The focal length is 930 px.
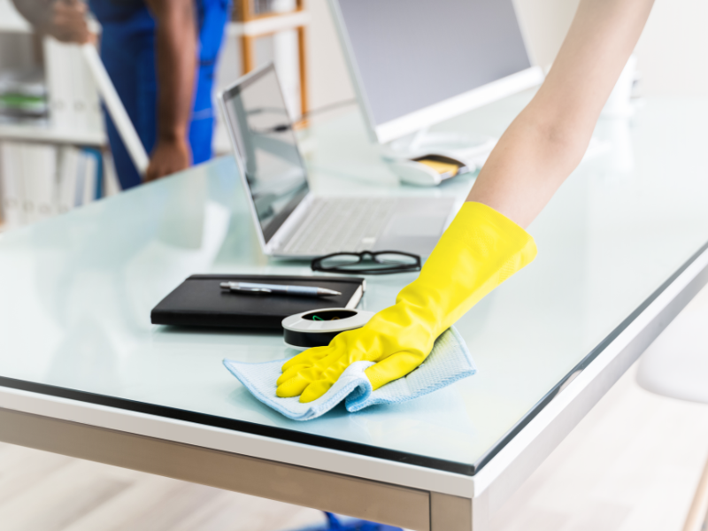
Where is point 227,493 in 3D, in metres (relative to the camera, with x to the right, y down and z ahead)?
(-0.26, 0.48, 1.95)

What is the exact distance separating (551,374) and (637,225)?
54cm

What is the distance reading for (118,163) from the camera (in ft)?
9.71

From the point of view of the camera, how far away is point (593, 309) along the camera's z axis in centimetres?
104

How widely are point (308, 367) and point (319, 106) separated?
3102 mm

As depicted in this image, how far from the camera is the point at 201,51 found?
284 centimetres

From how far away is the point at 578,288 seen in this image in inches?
43.8

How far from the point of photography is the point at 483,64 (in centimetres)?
189

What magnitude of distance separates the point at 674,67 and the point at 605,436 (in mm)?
1539

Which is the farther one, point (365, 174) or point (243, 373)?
point (365, 174)

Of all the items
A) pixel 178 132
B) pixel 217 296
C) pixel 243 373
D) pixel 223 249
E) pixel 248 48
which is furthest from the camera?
pixel 248 48

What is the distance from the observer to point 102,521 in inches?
72.5

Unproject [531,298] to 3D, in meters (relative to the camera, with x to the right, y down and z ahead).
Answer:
(0.20, 0.04, 1.09)

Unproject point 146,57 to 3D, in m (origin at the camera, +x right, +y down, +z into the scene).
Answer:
(-0.63, -0.64, 2.81)

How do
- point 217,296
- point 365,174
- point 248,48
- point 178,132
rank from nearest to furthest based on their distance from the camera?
point 217,296
point 365,174
point 178,132
point 248,48

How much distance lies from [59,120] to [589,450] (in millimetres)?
2496

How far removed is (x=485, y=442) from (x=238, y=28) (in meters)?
2.89

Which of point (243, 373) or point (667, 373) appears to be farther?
point (667, 373)

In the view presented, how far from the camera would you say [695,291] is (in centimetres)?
122

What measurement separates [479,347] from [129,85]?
2214mm

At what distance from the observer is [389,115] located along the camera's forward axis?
166 cm

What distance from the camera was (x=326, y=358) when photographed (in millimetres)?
851

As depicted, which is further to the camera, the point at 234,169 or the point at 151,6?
the point at 151,6
